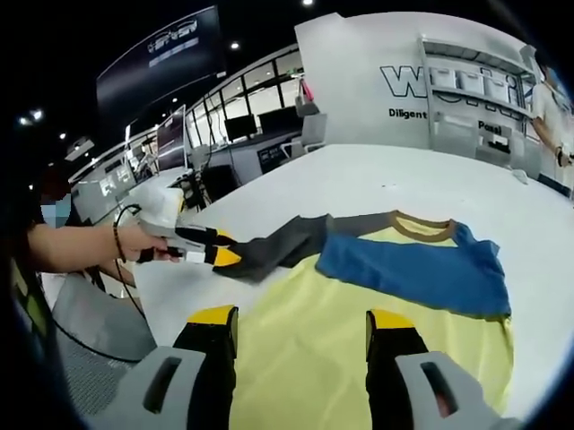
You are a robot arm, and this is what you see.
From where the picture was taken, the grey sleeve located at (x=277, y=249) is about 32.7 cm away.
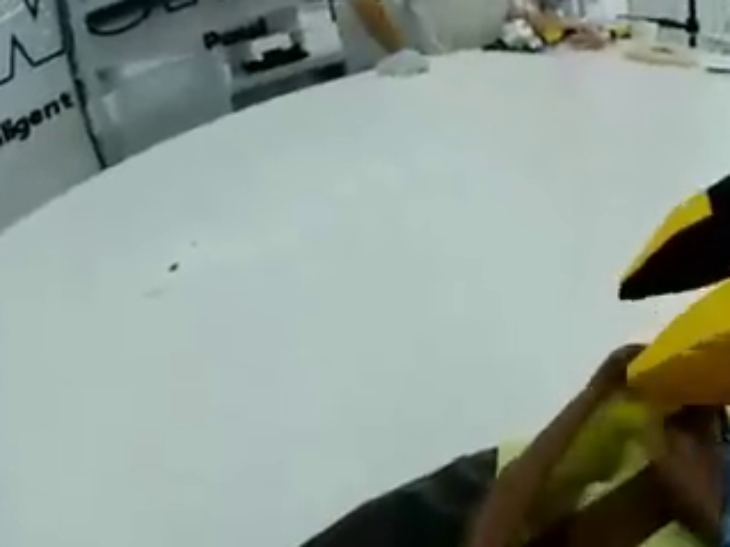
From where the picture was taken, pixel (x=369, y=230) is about 35.2 cm away.
